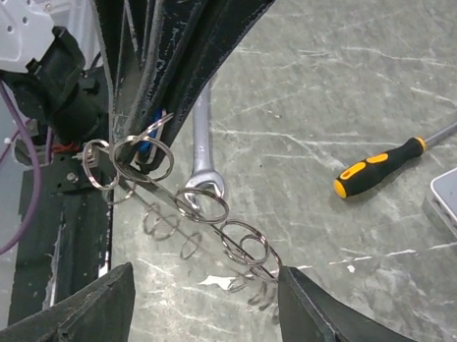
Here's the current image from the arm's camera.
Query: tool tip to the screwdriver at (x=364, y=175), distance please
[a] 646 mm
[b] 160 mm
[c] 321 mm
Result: [c]
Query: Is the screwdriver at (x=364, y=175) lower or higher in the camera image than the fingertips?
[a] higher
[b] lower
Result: [a]
